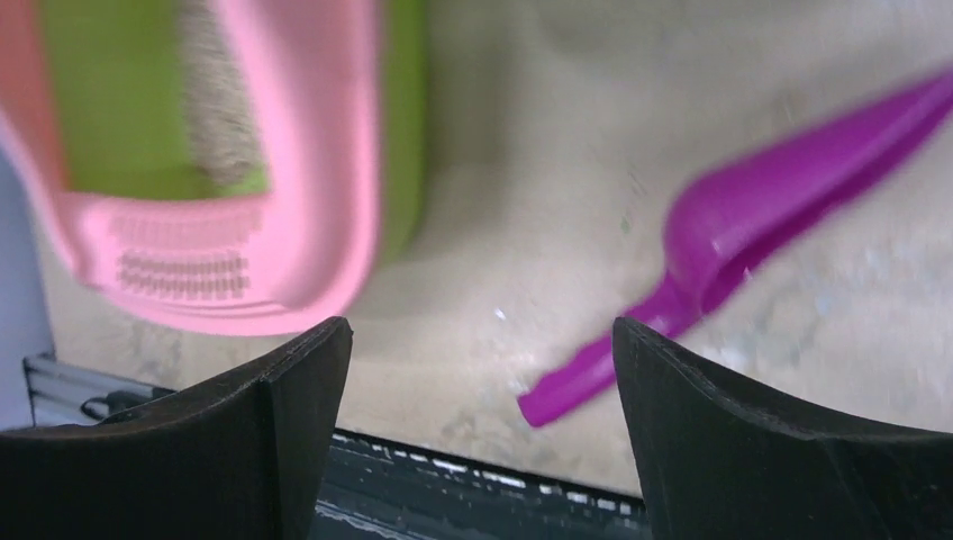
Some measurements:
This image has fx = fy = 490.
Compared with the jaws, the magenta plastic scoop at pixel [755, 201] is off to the right.
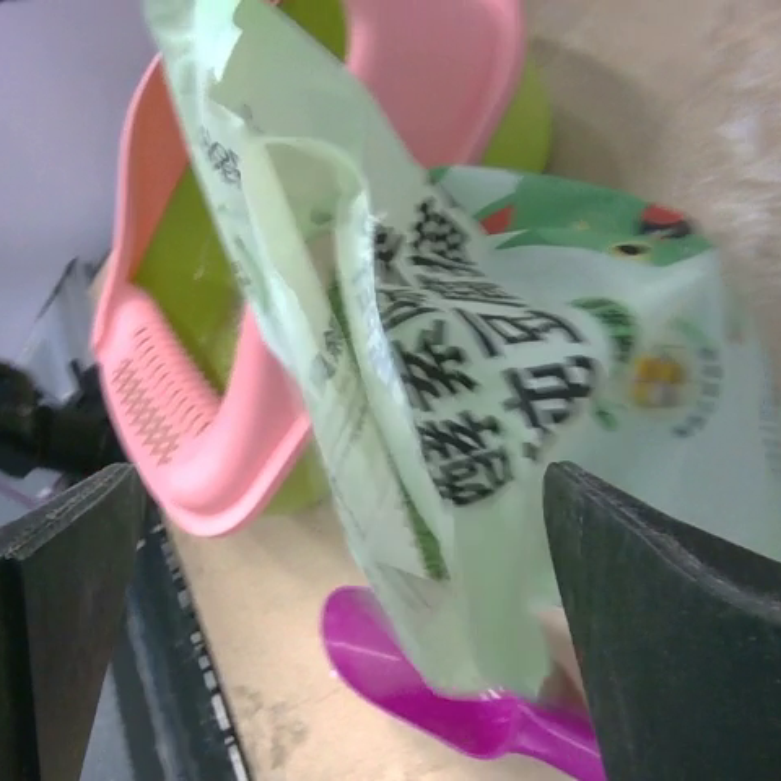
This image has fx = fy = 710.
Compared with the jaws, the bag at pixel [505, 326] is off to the right.
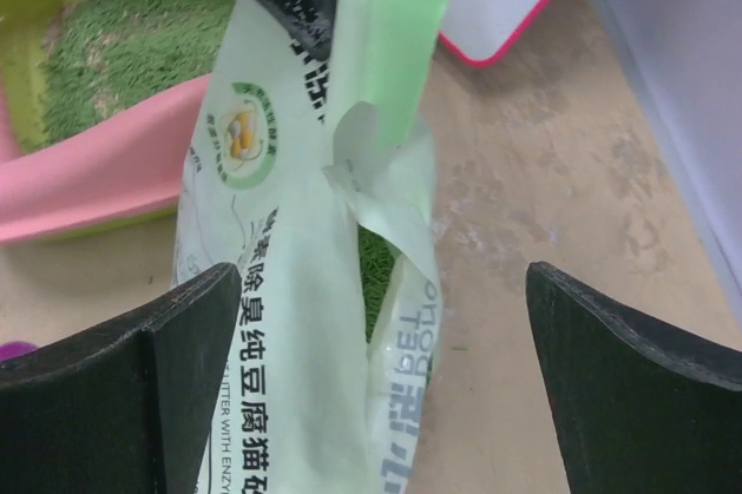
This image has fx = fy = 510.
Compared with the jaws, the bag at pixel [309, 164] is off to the left.
